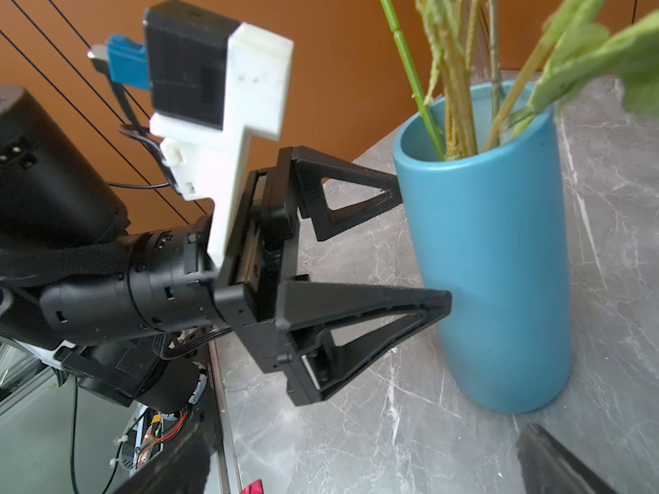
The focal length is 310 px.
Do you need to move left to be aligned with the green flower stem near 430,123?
no

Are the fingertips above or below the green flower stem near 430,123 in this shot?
below

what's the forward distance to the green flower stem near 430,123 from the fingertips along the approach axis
approximately 11.3cm

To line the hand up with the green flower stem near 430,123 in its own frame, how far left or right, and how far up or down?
right 3.8cm, up 7.4cm

